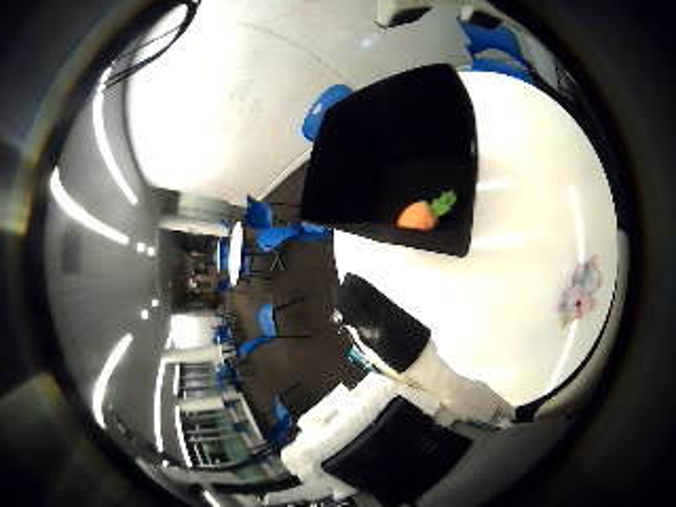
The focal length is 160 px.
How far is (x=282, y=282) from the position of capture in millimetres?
2521

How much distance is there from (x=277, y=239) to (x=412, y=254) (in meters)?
0.76

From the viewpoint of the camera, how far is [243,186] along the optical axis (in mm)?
3108

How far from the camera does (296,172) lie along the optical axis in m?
2.78

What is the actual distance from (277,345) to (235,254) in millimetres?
1718

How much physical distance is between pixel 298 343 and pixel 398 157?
7.850 ft

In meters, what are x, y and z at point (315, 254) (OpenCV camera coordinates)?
(-0.259, 0.077, 2.018)

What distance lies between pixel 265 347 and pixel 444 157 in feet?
12.36

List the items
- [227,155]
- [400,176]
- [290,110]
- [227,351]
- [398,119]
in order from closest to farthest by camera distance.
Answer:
[398,119] < [400,176] < [290,110] < [227,155] < [227,351]

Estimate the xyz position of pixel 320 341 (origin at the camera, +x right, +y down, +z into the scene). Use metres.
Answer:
(-0.193, 1.125, 1.745)

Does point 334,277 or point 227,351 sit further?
point 227,351

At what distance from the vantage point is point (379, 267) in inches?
18.86

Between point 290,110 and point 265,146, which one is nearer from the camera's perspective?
point 290,110

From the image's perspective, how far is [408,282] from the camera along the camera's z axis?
407 millimetres

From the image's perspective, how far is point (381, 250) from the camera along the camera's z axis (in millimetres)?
482

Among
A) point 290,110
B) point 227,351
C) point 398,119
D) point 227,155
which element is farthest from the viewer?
point 227,351

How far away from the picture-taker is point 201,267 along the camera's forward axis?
6.60m

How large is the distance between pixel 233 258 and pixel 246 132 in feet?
6.10

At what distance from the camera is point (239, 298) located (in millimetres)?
4226

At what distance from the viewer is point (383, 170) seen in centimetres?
45.8

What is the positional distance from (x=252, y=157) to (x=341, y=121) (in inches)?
109.15

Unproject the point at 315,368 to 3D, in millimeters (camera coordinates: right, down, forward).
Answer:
(-261, 1556, 1729)

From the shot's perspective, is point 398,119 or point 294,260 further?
point 294,260
